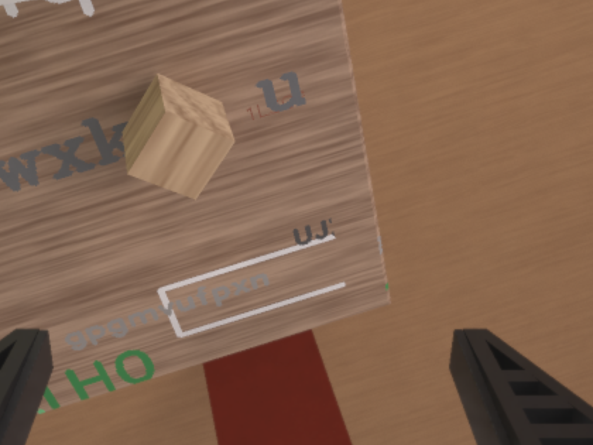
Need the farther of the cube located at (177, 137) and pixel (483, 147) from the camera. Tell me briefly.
Pixel (483, 147) is further away.
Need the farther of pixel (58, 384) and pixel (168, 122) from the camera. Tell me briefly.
Pixel (58, 384) is further away.
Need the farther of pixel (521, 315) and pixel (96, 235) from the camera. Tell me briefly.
Pixel (521, 315) is further away.
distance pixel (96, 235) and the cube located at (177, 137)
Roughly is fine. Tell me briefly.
About 8cm, straight-line.
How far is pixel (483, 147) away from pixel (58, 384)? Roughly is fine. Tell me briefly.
Straight line: 133cm.
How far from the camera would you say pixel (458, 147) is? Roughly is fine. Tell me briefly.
I'd say 159cm.
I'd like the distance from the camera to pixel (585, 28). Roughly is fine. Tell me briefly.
The depth is 148cm.
